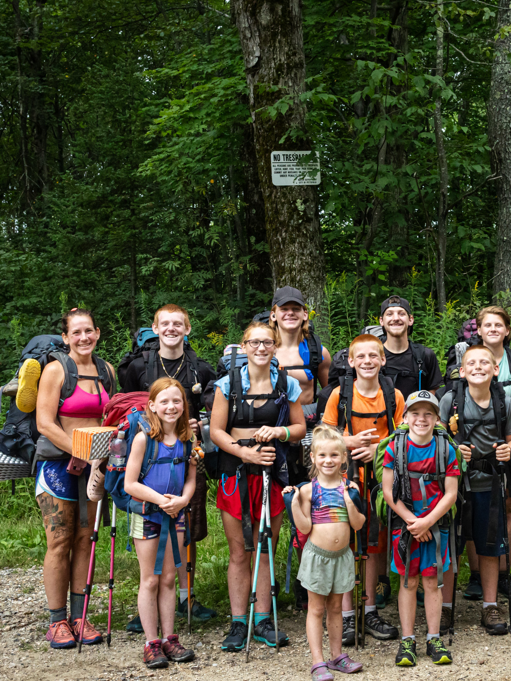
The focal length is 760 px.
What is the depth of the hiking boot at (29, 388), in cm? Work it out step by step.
Endpoints: (32, 358), (23, 412)
Actual size ≈ 35.1 cm
Size in pixels = √((32 − 23)² + (412 − 358)²) = 55 px
Depth = focal length × actual size ÷ size in pixels = 760 × 35.1 ÷ 55 = 485.0 cm
